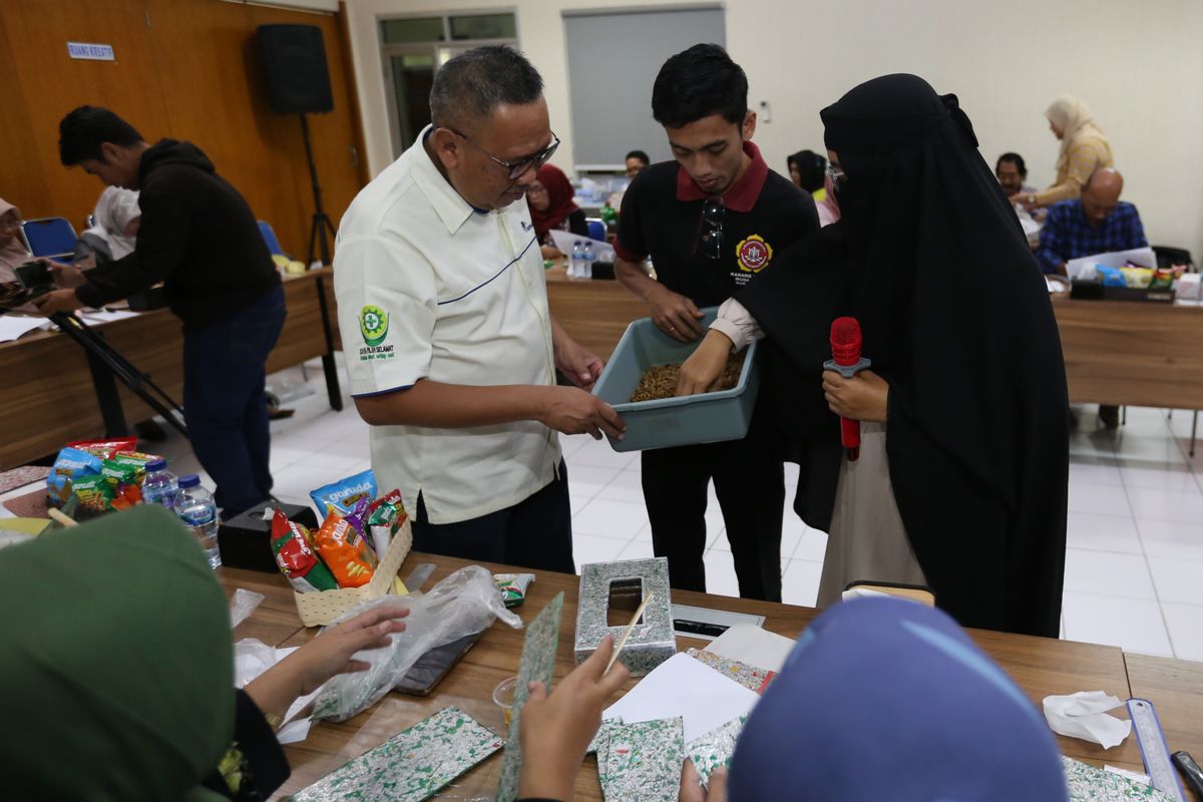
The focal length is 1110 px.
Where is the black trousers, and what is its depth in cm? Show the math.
Location: (736, 502)
Edge pixels: (679, 447), (775, 600)
Size in pixels = sqrt((775 - 679)^2 + (600 - 447)^2) = 181 px
Physical size ≈ 41.7 cm
Distance = focal length * physical size / size in pixels = 1110 * 41.7 / 181 = 255.7 cm
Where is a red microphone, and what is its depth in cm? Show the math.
Location: (847, 369)
Edge pixels: (844, 318), (852, 460)
Size in pixels = sqrt((852 - 844)^2 + (460 - 318)^2) = 142 px
Physical size ≈ 24.9 cm
Distance = focal length * physical size / size in pixels = 1110 * 24.9 / 142 = 194.6 cm
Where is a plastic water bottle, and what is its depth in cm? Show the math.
Location: (198, 516)
Edge pixels: (185, 476), (217, 566)
Size in pixels = sqrt((217 - 185)^2 + (566 - 476)^2) = 96 px
Physical size ≈ 19.1 cm
Distance = focal length * physical size / size in pixels = 1110 * 19.1 / 96 = 220.8 cm
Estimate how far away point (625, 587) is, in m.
1.920
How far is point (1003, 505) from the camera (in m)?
1.923
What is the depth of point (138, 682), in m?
1.071
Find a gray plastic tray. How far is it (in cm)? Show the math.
Location: (673, 410)
Edge pixels: (602, 372), (751, 416)
Size in pixels = sqrt((751 - 602)^2 + (416 - 372)^2) = 155 px
Physical size ≈ 28.7 cm
Distance = focal length * physical size / size in pixels = 1110 * 28.7 / 155 = 205.5 cm
